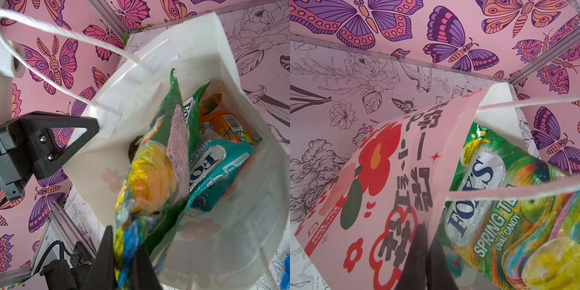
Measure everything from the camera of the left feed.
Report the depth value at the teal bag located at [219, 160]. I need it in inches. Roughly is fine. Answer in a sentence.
The z-distance from the camera to the teal bag located at [219, 160] is 8 in.
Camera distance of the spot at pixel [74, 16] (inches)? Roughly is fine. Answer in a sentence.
The spot at pixel [74, 16] is at a depth of 21 in.
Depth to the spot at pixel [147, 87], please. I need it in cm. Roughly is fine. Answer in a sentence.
Measured from the camera, the spot at pixel [147, 87] is 20 cm away.
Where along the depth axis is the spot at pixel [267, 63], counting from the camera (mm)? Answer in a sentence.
In camera coordinates, the spot at pixel [267, 63] has a depth of 368 mm.
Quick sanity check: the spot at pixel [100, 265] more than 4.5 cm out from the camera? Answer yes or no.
yes
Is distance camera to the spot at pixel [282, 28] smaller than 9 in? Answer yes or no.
no
